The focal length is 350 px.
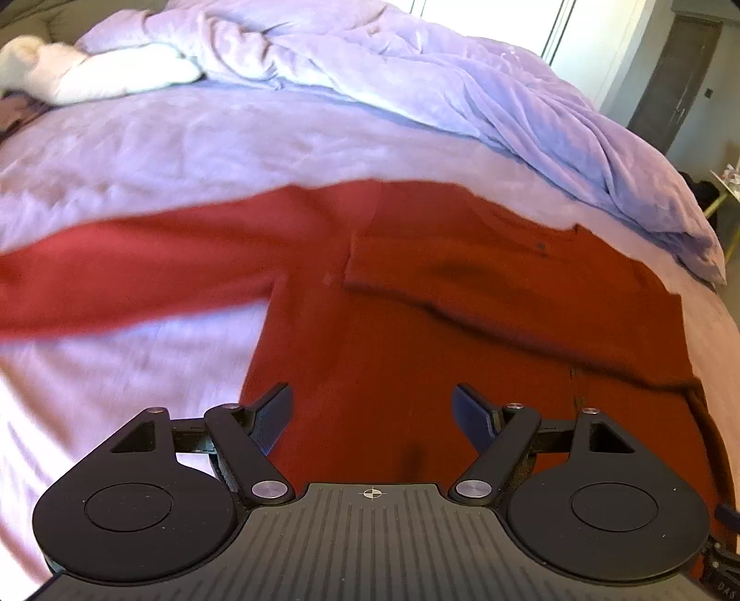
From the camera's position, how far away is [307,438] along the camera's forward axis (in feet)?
0.556

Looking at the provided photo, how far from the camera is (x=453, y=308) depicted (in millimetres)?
244

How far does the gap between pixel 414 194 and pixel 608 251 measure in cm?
27.1

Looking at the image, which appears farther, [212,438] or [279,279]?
[279,279]

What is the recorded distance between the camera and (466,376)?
0.710 ft

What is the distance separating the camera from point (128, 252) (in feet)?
0.720

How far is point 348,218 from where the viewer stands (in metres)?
0.307

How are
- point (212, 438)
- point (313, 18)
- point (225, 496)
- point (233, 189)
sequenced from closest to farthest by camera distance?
1. point (225, 496)
2. point (212, 438)
3. point (233, 189)
4. point (313, 18)

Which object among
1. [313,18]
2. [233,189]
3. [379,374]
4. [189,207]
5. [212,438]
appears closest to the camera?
[212,438]

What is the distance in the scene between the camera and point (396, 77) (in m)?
0.495

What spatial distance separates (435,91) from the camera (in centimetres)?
50.1

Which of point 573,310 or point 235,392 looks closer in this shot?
point 235,392

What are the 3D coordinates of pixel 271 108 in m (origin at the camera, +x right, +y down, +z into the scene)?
(-0.162, -0.320, 0.479)

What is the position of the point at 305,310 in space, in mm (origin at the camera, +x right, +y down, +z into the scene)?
(-43, 3, 223)

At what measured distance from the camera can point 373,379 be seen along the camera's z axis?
0.659ft

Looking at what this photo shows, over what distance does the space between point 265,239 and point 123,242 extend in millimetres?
122

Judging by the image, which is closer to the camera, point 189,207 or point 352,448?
point 352,448

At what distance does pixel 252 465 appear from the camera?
0.068m

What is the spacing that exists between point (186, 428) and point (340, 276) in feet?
0.589

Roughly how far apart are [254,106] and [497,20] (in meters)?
1.732

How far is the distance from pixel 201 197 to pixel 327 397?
0.236 meters

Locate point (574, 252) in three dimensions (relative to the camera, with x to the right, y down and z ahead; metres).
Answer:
(0.237, -0.063, 0.352)

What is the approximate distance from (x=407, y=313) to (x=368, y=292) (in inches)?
1.21
